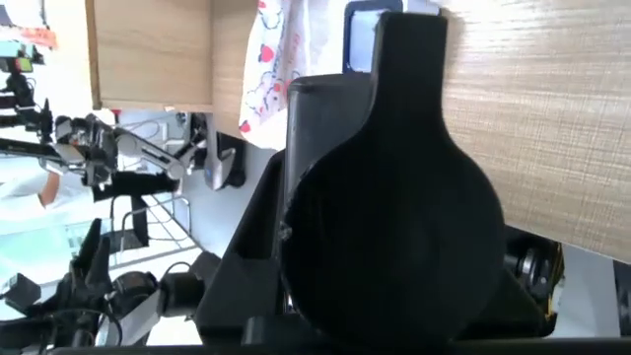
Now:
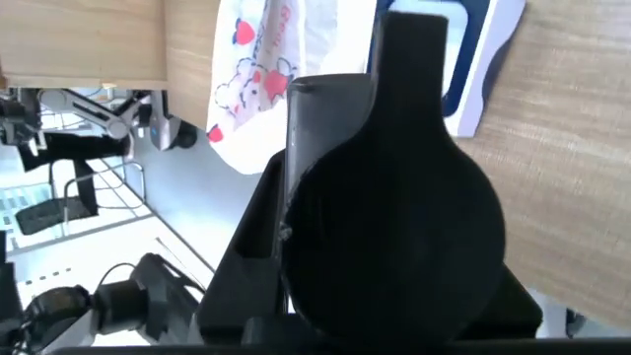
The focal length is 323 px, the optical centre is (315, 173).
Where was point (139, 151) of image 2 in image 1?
[187, 187]
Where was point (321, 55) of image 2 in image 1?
[321, 65]
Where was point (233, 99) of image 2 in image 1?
[258, 102]
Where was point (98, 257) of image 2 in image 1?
hidden
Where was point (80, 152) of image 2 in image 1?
[137, 188]
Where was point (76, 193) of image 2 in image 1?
[131, 226]
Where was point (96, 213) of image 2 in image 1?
[146, 244]
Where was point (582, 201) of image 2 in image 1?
[491, 136]
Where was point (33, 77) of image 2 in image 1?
[118, 101]
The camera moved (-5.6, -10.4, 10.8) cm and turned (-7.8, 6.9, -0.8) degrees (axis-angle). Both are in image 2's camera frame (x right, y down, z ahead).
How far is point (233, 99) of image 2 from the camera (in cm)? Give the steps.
Match in image 1: (258, 102)
Lens distortion: small
With the camera's turn undone = (258, 102) rotated by (7.8, -6.9, 0.8) degrees = (215, 50)
Disparity in y = 50 − 99 = -49 px
Pixels from centre = 50 − 173 = -123 px
Depth = (focal length × move down − pixels from centre × move ahead) ÷ disparity = (323 × (-10.4) − (-123) × 10.8) ÷ (-49) = (-3359.2 − (-1328.4)) ÷ (-49) = -2030.8 ÷ (-49) = 41.4 cm
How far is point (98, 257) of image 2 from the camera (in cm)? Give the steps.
Match in image 1: hidden, so can't triangulate
Depth by eye ≈ 254.8 cm
